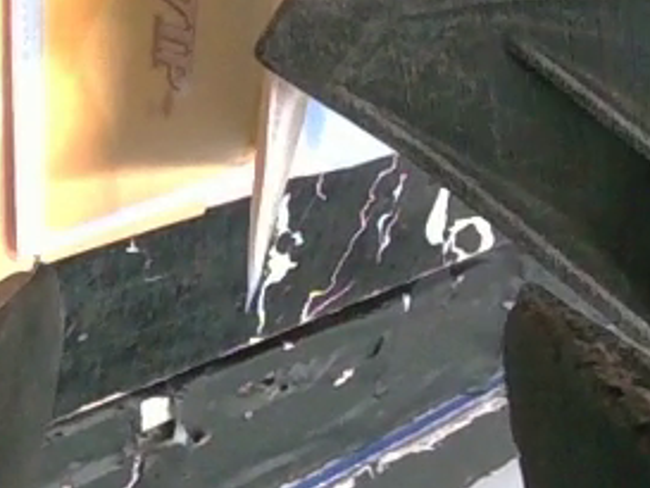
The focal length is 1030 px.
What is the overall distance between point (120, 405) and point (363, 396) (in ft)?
0.340

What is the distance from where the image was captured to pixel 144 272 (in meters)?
0.229

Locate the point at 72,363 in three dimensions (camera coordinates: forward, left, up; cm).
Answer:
(22.8, 5.6, -2.6)

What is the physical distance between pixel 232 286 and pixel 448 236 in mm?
88

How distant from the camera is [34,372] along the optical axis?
0.133 m

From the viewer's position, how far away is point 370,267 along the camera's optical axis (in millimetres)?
293

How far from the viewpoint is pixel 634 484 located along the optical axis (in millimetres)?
91

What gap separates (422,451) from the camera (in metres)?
0.378

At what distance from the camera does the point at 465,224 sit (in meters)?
0.321

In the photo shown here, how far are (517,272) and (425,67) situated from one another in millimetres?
228

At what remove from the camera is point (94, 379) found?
23.6 cm

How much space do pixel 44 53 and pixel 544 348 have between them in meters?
0.104

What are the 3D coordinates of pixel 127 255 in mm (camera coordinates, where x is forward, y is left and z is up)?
(222, 43, -2)

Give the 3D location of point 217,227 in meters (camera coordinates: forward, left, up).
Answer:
(0.238, 0.025, 0.004)

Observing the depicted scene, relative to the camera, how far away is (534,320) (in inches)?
4.99

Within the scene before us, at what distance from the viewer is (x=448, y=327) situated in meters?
0.351

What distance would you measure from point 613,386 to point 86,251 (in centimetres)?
13.7
